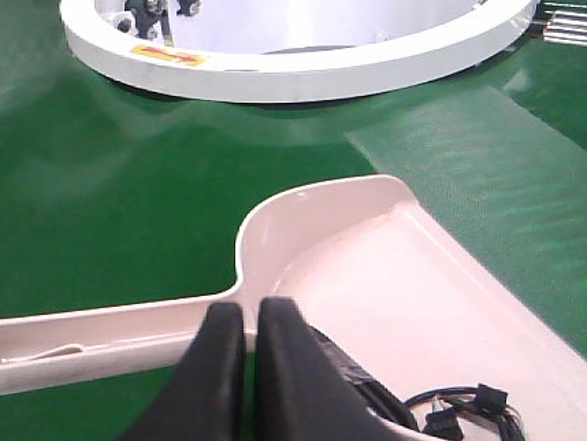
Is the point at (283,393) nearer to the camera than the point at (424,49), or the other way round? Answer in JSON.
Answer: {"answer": "point at (283,393)"}
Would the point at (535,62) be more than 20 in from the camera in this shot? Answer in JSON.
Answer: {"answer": true}
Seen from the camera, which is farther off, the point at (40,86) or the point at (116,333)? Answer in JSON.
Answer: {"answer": "point at (40,86)"}
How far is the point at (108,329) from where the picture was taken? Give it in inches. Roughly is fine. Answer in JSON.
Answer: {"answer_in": 12}
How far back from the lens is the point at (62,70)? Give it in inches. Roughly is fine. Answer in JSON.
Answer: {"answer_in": 28}
